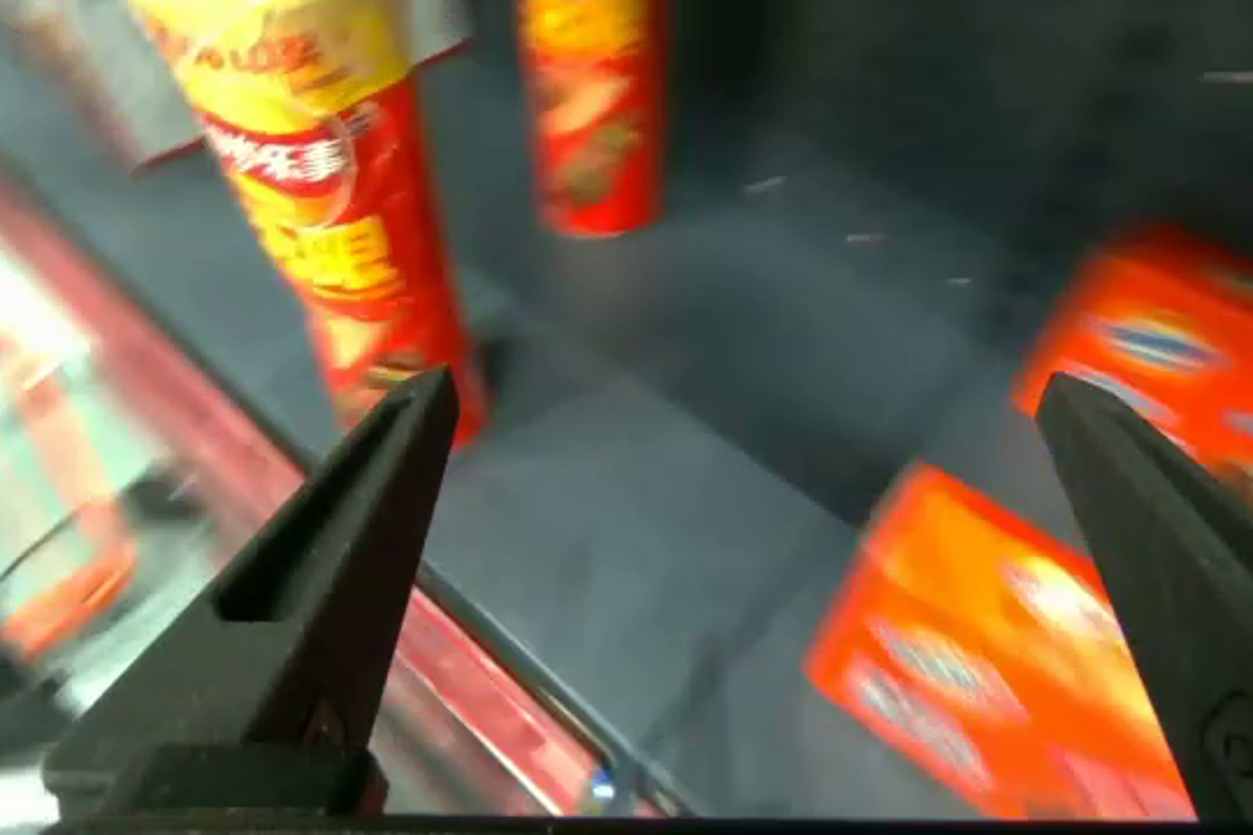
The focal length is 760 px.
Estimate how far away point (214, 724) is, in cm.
6.3
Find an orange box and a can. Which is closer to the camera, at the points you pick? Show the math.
Orange box: at (947, 685), depth: about 23.3 cm
Can: at (592, 38), depth: about 34.3 cm
Compare the depths: 23.3 < 34.3
Closer: orange box
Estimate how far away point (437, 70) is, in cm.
51.2
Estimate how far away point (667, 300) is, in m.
0.388
